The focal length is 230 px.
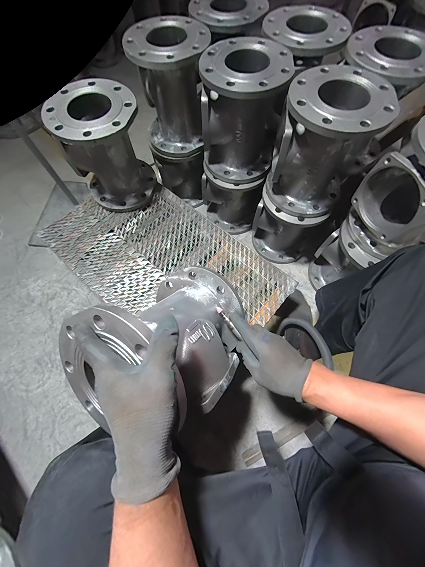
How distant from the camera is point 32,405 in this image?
702 millimetres

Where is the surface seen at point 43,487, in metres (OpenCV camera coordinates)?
(-0.181, 0.217, 0.242)

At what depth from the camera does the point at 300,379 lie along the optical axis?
0.352 m

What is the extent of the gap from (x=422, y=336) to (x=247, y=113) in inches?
23.85

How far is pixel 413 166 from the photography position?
0.431 metres

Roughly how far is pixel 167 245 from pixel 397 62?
0.681m

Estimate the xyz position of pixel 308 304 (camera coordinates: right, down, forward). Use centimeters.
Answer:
(34.1, 7.5, 80.7)

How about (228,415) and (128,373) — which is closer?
(128,373)

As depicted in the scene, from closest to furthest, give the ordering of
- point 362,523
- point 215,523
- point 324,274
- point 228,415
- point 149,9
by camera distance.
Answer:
point 362,523
point 215,523
point 228,415
point 324,274
point 149,9

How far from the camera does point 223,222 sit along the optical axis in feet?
3.061

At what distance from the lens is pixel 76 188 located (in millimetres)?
1032

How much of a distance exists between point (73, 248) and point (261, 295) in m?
0.567

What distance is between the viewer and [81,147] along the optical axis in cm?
57.3

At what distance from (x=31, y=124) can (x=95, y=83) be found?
0.242 m

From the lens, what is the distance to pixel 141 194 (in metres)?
0.733

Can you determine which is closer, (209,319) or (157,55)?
(209,319)

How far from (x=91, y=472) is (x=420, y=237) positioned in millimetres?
809

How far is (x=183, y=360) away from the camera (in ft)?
1.110

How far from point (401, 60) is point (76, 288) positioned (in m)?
1.099

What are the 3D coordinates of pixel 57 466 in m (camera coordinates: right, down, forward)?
(-0.176, 0.208, 0.258)

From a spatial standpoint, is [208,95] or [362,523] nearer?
[362,523]

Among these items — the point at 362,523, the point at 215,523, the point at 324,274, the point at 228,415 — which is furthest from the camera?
the point at 324,274

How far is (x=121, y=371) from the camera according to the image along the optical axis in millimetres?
229
